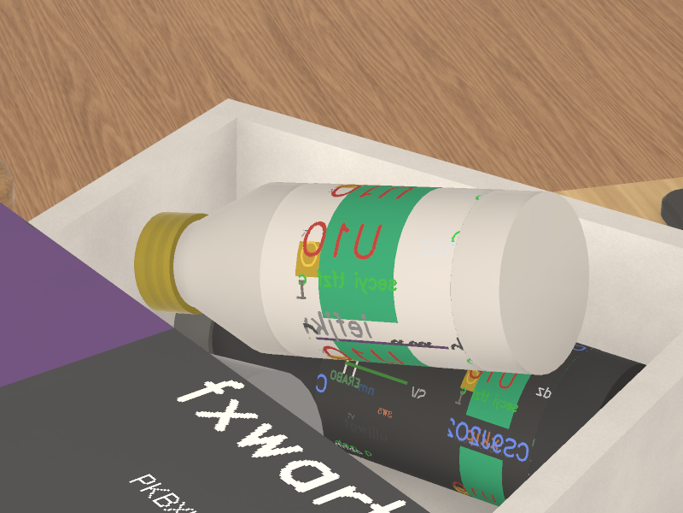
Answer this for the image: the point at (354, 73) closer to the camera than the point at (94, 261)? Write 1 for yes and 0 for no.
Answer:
0
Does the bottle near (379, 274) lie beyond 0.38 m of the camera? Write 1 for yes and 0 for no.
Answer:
1
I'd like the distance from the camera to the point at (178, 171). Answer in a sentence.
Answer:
The depth is 0.836 m.
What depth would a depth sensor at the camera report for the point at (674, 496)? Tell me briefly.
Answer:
Estimated at 0.742 m.
